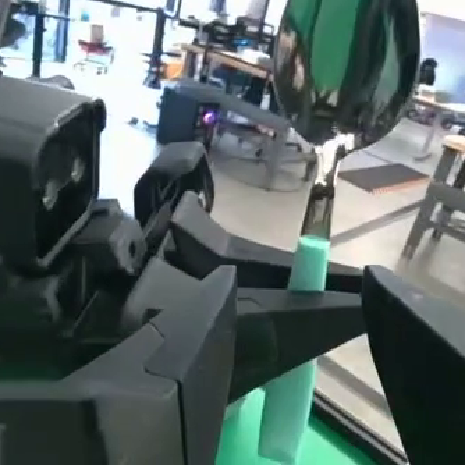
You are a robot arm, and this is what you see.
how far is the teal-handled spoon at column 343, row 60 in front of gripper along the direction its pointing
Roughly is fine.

4 centimetres

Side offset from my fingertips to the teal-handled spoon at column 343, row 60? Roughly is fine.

Right 1 centimetre

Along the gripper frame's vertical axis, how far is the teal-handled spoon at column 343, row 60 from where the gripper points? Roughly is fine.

Up 5 centimetres

